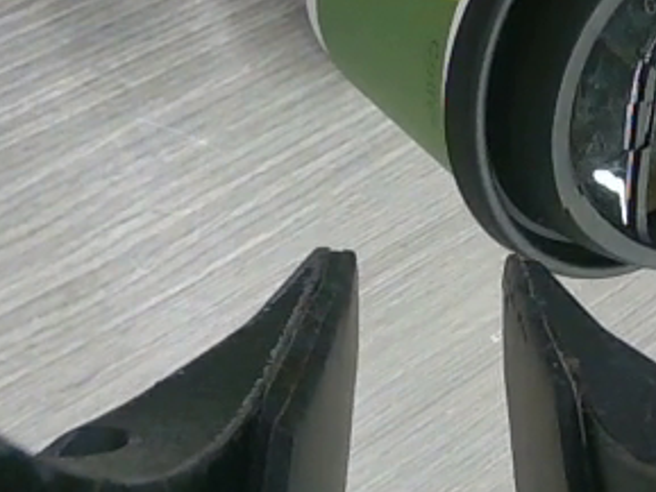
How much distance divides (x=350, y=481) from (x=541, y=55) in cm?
22.1

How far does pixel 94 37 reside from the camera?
23.3 cm

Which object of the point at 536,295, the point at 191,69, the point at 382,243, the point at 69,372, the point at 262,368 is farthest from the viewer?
the point at 382,243

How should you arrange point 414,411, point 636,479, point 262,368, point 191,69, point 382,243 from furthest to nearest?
point 414,411
point 382,243
point 191,69
point 262,368
point 636,479

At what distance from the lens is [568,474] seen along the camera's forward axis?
74 mm

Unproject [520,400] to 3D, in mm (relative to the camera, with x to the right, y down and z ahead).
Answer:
(24, 19, 112)

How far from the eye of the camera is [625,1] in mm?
144

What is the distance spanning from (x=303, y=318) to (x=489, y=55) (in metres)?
0.066

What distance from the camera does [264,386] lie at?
92mm

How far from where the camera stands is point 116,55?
237mm

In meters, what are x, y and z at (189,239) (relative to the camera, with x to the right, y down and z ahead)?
(-0.039, -0.002, 0.268)

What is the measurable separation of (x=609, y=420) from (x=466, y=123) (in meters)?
0.089

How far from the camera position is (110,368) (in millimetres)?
274

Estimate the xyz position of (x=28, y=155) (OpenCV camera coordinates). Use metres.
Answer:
(-0.076, -0.024, 0.239)

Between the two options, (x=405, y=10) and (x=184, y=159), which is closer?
(x=405, y=10)

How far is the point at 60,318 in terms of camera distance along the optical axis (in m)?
0.261

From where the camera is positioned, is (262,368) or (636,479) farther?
(262,368)

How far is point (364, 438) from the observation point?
0.329 metres

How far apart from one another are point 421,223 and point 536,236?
0.128 meters

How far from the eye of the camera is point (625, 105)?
0.507ft

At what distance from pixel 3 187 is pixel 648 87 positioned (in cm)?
16.5

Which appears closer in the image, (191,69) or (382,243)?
(191,69)
